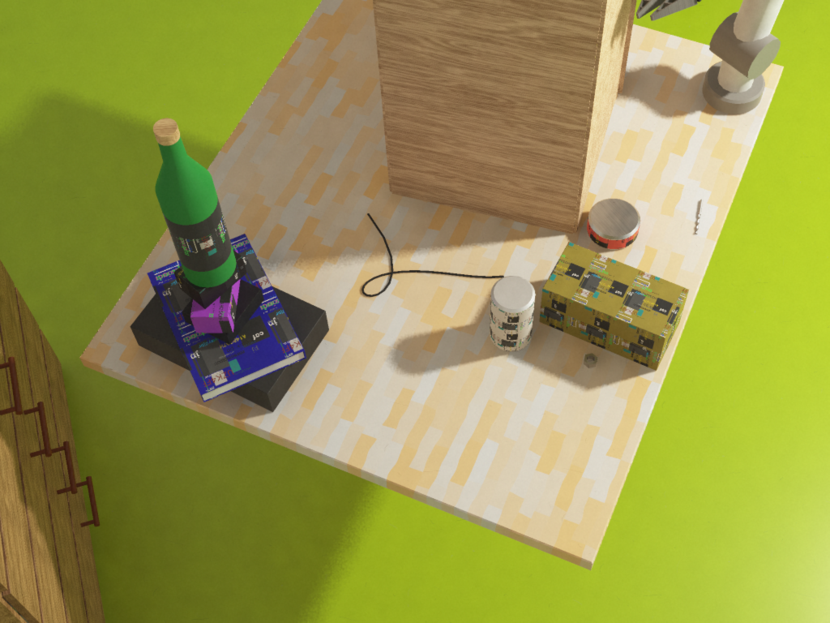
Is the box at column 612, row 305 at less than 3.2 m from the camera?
Yep
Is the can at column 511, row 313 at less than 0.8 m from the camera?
Nope
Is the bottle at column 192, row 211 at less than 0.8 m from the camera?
Nope
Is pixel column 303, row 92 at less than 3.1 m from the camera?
Yep
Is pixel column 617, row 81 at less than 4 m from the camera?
Yep
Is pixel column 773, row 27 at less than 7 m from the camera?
Yep
